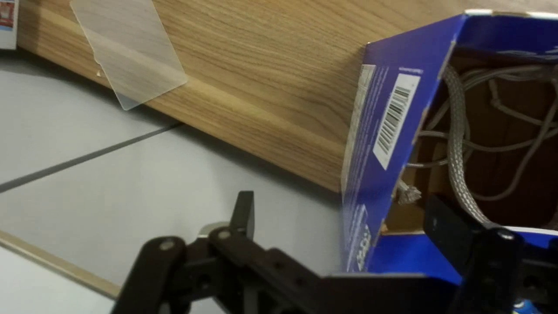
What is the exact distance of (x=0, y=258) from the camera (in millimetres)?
164

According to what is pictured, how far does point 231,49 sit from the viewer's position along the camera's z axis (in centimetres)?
35.7

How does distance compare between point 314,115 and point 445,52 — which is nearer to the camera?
point 445,52

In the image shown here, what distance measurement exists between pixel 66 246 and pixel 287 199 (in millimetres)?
233

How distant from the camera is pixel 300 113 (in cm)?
36.6

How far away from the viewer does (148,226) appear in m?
0.233

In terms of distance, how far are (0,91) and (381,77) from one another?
1.179 ft

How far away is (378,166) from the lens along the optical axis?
17.5cm

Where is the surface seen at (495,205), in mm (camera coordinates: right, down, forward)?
(237, 51, 354)

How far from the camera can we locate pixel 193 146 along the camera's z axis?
40.1 centimetres

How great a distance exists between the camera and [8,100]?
0.310 meters

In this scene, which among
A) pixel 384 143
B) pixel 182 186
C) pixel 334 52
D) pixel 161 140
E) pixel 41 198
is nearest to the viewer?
pixel 384 143

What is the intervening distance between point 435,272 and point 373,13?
25.7 centimetres

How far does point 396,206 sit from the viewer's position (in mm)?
370

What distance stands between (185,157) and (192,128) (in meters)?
0.093

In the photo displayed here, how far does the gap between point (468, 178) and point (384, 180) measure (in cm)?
24.4

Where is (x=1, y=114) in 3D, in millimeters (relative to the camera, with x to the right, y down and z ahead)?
(-247, -39, 283)

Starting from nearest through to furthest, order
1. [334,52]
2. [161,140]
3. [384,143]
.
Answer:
[384,143]
[334,52]
[161,140]

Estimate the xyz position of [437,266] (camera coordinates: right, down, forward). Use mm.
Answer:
(98, 67, 200)

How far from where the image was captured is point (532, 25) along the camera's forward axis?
4.85 inches

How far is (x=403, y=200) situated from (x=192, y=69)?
283 millimetres

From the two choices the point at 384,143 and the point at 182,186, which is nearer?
the point at 384,143

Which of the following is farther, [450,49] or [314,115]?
[314,115]
